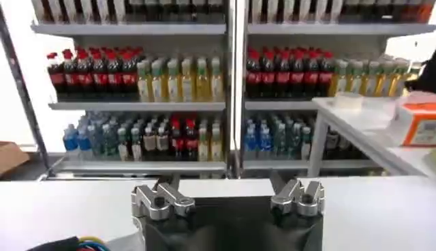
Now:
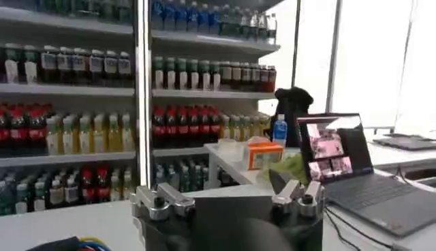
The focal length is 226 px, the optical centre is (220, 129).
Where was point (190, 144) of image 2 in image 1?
[289, 96]
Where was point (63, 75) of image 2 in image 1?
[150, 11]
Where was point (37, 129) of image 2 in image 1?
[129, 74]
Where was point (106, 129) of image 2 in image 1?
[194, 75]
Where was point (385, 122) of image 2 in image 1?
out of view
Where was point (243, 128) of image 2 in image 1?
[366, 78]
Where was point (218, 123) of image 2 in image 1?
[331, 70]
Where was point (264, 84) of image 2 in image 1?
[413, 11]
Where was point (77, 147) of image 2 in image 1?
[166, 95]
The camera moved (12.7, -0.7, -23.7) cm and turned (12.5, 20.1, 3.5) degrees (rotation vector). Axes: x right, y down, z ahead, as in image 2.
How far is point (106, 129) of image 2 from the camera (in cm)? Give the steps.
Same point in image 1: (194, 75)
Lens distortion: small
With the camera's turn undone = (194, 75) rotated by (-12.5, -20.1, -3.5) degrees = (106, 127)
Parallax in y = 127 − 129 = -2 px, too small to triangulate
Depth by eye ≈ 127.1 cm
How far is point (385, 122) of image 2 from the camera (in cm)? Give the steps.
Same point in image 1: out of view, so can't triangulate
Depth by eye ≈ 303.4 cm
